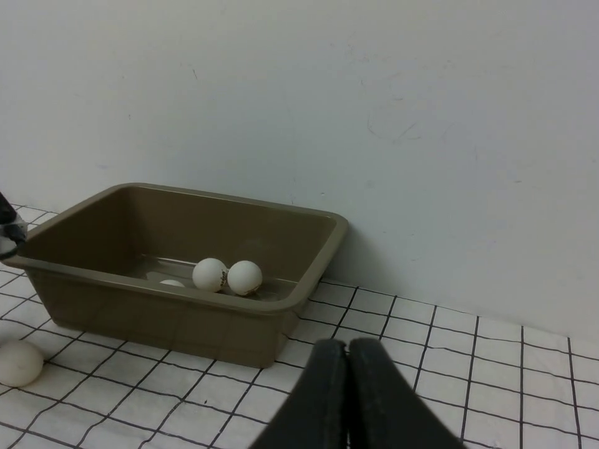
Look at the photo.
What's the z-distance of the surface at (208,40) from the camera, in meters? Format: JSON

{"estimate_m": 0.655}

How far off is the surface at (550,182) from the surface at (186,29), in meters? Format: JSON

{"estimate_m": 0.432}

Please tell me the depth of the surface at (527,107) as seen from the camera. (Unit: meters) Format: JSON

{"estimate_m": 0.537}

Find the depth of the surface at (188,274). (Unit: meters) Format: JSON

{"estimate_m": 0.707}

